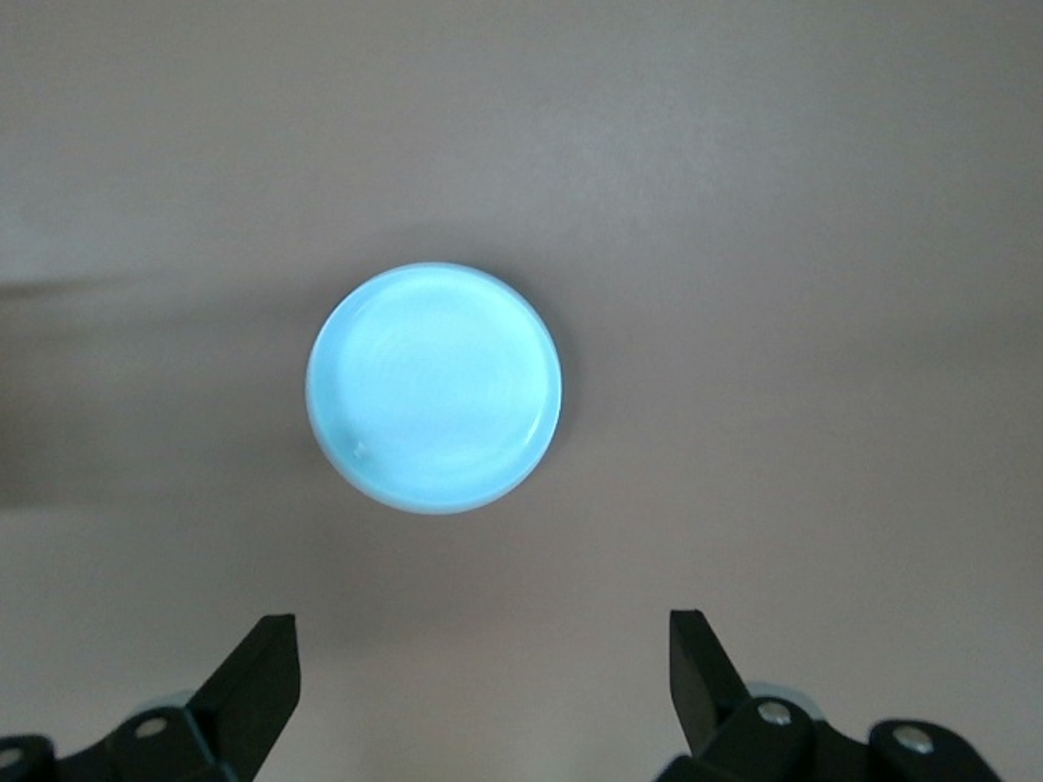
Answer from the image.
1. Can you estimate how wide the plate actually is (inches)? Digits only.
7.3
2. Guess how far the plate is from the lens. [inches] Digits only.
18.9
